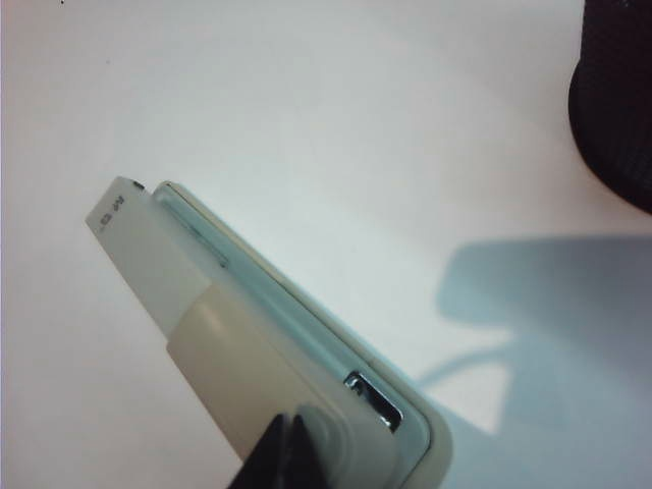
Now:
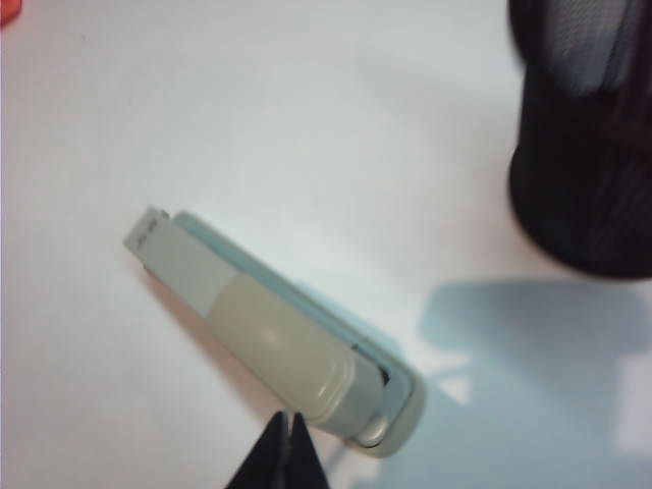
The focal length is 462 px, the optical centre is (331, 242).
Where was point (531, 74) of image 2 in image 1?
moved
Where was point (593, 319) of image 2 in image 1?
out of view
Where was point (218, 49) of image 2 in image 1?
out of view
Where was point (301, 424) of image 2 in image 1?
on the gripper
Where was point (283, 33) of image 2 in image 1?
out of view
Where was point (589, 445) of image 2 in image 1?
out of view
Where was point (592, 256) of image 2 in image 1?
out of view
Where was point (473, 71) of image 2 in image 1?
out of view
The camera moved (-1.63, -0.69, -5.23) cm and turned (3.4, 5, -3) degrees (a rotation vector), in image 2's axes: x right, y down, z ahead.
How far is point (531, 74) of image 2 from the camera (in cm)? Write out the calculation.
Match in image 1: it moved, so can't triangulate
Depth ≈ 11.7 cm
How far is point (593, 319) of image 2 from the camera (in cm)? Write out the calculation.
Match in image 1: out of view, so can't triangulate
Depth ≈ 18.3 cm
